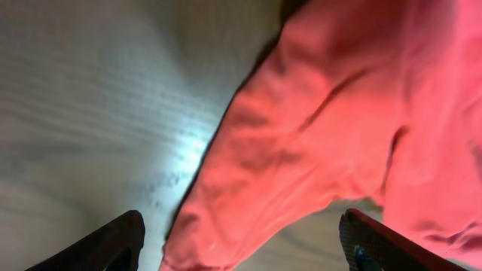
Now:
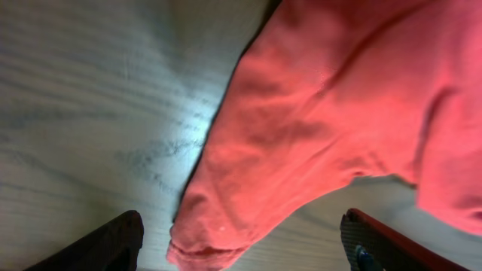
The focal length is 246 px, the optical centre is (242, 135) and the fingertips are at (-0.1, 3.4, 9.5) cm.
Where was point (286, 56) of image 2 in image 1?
[273, 95]
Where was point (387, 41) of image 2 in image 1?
[356, 89]
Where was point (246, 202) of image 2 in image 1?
[235, 221]
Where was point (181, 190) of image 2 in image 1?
[175, 209]
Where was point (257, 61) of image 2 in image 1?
[250, 98]
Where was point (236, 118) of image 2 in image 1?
[229, 146]
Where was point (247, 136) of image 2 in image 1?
[238, 162]
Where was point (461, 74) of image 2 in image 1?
[412, 118]
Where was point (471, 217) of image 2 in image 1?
[426, 239]
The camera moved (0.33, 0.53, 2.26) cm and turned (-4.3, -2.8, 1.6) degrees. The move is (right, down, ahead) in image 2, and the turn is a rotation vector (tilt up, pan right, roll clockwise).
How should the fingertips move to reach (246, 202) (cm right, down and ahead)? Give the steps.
In image 1: (235, 221)
Lens distortion: small
With the camera's turn undone = (235, 221) rotated by (4.3, 2.8, -1.6) degrees = (249, 201)
Parallax in x = 249 - 246 = 3 px, too small to triangulate
Estimated depth ≈ 18.4 cm
Right of the camera = (x - centre x) · depth / focal length = (246 - 242) · 18.4 / 246 = 0.3 cm
Down from the camera = (y - centre y) · depth / focal length = (202 - 135) · 18.4 / 246 = 5.0 cm
Offset = (right, down, depth) - fingertips = (0.3, 5.0, 18.4) - (-0.1, 3.4, 9.5) = (0.4, 1.6, 8.9) cm
Between the fingers? no
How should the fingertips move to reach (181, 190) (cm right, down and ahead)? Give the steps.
In image 1: (175, 209)
Lens distortion: small, but the parallax is too slight for a reliable depth
Estimated depth ≈ 18.1 cm
Right of the camera = (x - centre x) · depth / focal length = (181 - 242) · 18.1 / 246 = -4.5 cm
Down from the camera = (y - centre y) · depth / focal length = (190 - 135) · 18.1 / 246 = 4.0 cm
Offset = (right, down, depth) - fingertips = (-4.5, 4.0, 18.1) - (-0.1, 3.4, 9.5) = (-4.4, 0.6, 8.6) cm
Between the fingers? no
